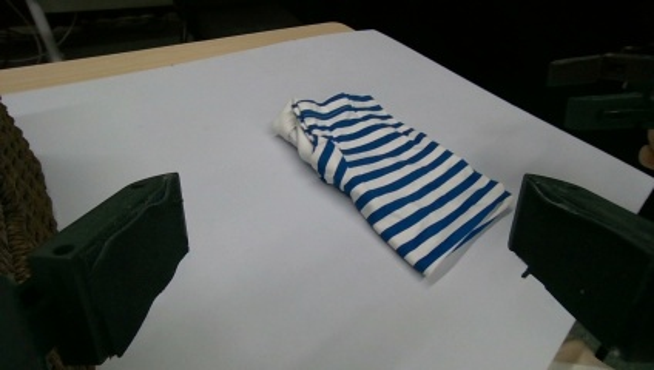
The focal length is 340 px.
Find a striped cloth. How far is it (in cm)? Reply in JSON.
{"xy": [394, 174], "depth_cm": 32.8}
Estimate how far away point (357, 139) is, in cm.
35.5
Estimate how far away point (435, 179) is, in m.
0.34
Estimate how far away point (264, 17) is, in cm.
112.5
